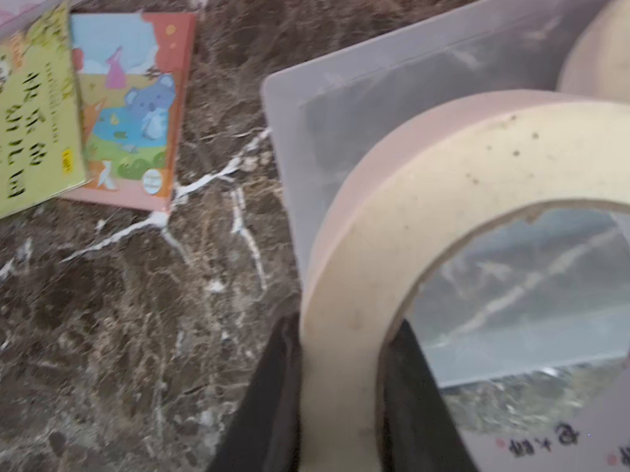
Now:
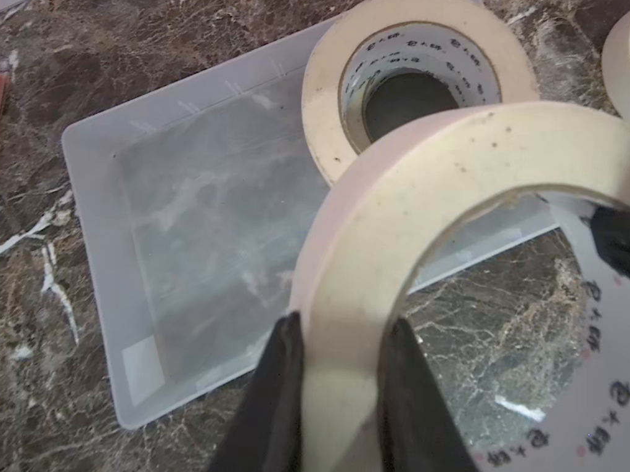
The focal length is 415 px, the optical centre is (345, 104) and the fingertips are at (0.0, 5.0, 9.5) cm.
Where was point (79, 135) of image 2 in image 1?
[280, 85]
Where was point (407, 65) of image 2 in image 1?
out of view
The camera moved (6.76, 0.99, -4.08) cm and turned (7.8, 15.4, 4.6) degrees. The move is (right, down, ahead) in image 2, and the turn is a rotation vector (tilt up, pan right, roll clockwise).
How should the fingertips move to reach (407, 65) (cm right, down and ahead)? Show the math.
Same point in image 1: out of view, so can't triangulate
Estimated depth ≈ 25.7 cm
Right of the camera = (x - centre x) · depth / focal length = (407 - 345) · 25.7 / 415 = 3.8 cm
Down from the camera = (y - centre y) · depth / focal length = (65 - 104) · 25.7 / 415 = -2.4 cm
From the fingertips = (right, down, depth) - fingertips = (3.8, -2.4, 25.7) - (0.0, 5.0, 9.5) = (3.8, -7.4, 16.2) cm
Would the fingertips close on that exact spot? no
